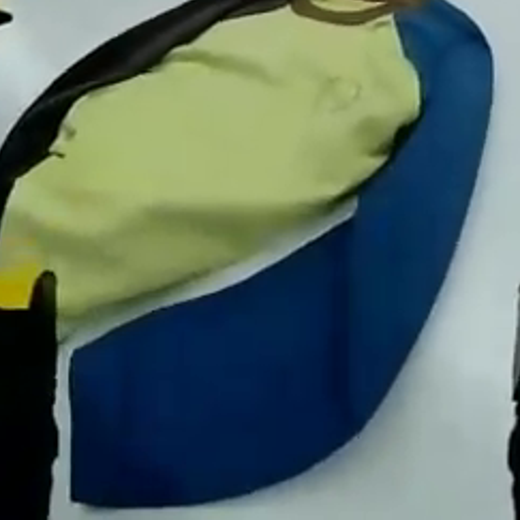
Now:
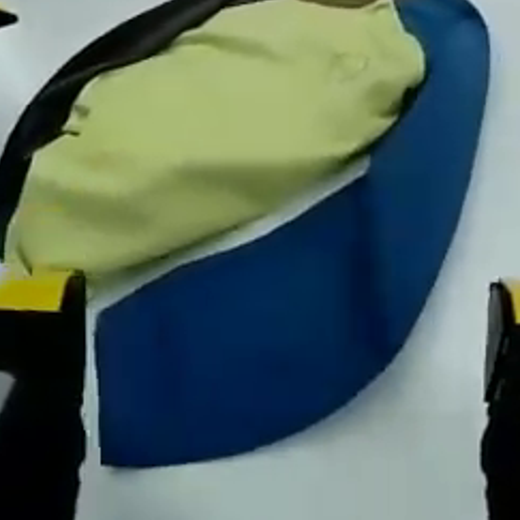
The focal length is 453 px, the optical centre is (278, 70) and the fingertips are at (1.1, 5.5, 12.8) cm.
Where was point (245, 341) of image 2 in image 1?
[220, 391]
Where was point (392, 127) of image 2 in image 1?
[383, 167]
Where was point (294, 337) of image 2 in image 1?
[270, 390]
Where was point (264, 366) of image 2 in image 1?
[239, 419]
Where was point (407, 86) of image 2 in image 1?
[400, 124]
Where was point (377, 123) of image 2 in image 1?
[367, 163]
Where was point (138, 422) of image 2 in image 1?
[113, 463]
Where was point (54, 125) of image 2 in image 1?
[41, 146]
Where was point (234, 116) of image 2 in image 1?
[222, 144]
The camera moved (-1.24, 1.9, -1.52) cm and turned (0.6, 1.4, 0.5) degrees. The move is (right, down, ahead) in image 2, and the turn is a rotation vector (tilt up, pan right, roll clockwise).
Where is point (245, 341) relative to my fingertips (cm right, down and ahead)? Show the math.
Match in image 1: (220, 391)
Lens distortion: too large to triangulate
Depth ≈ 15.5 cm
Right of the camera ≈ -1.3 cm
Down from the camera ≈ 10.7 cm
Offset = (right, down, depth) − fingertips = (-1.3, 10.7, 15.5) − (1.1, 5.5, 12.8) = (-2.4, 5.2, 2.7) cm
Between the fingers? no
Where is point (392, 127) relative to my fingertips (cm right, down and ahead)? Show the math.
Match in image 1: (383, 167)
Lens distortion: small
Corrected for the turn = (383, 167) rotated by (-0.6, -1.4, -0.5) degrees = (372, 171)
Disparity in y = 171 − 127 = 44 px
Pixels from centre = 171 − 70 = 101 px
Depth = (focal length × move down − pixels from centre × move ahead) / disparity = (453 × 1.9 − 101 × (-1.52)) / 44 = (860.7 − (-153.52)) / 44 = 1014.22 / 44 = 23.1 cm
Right of the camera ≈ 6.0 cm
Down from the camera ≈ 3.0 cm
Offset = (right, down, depth) − fingertips = (6.0, 3.0, 23.1) − (1.1, 5.5, 12.8) = (4.9, -2.5, 10.3) cm
Between the fingers? no
